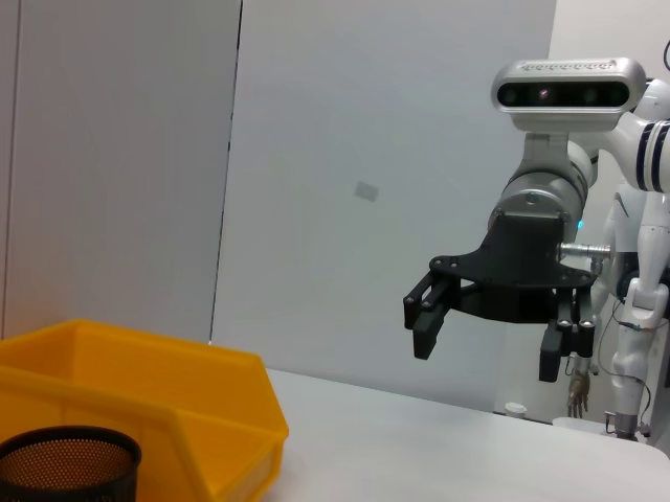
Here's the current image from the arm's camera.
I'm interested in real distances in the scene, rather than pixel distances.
The direct distance between pixel (x=64, y=165) and pixel (x=140, y=326) works out to 23.0cm.
The direct distance between pixel (x=307, y=473) and pixel (x=345, y=326) works out to 29.3cm.
The direct distance between pixel (x=354, y=347) and pixel (x=304, y=384) works out to 8.5cm.
Pixel (x=354, y=347) has a depth from the camera of 87.5cm.
